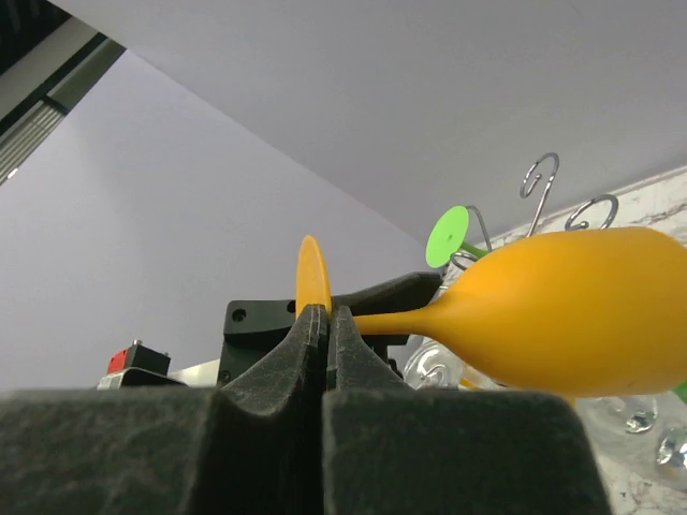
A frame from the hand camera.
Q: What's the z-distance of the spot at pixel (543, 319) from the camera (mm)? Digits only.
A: 164
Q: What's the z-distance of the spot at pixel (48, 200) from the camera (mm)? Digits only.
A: 804
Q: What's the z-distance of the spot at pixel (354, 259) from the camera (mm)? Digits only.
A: 1062
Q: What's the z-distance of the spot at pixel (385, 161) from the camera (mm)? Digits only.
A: 931
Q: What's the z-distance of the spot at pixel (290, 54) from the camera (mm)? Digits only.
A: 769
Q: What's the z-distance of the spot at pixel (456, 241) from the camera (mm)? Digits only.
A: 444
